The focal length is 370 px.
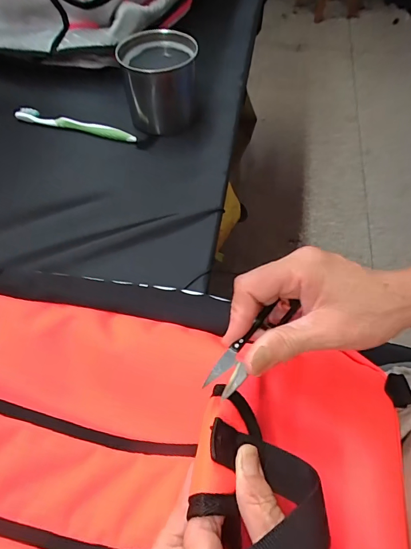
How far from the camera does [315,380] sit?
295 mm

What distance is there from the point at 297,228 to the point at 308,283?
1.21m

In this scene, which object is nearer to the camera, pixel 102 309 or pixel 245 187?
pixel 102 309

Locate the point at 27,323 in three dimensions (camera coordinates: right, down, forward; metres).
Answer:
(-0.154, 0.042, 0.320)

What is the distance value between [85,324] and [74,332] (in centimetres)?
1.1

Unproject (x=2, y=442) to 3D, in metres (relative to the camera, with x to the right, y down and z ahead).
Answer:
(-0.147, 0.122, 0.269)

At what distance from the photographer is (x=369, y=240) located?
137.7 centimetres

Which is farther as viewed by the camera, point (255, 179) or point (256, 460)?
point (255, 179)

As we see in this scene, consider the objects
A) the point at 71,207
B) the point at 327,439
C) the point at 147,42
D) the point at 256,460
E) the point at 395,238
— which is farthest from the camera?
the point at 395,238

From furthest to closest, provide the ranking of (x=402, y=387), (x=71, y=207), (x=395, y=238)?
(x=395, y=238)
(x=71, y=207)
(x=402, y=387)

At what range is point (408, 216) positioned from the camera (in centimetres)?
142.6

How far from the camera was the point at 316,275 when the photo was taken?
9.05 inches

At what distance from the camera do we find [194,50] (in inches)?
18.76

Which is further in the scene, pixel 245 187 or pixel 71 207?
pixel 245 187

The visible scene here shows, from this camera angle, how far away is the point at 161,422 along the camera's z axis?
11.70 inches

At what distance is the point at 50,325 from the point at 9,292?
5.4 centimetres

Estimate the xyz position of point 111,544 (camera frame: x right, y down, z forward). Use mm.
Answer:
(-63, 181, 248)

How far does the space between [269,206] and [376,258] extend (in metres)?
0.43

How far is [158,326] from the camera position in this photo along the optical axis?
13.15 inches

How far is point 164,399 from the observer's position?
0.30m

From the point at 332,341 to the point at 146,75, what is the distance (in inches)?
15.40

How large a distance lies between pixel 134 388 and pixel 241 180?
51.01 inches

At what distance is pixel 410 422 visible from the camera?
1.117ft
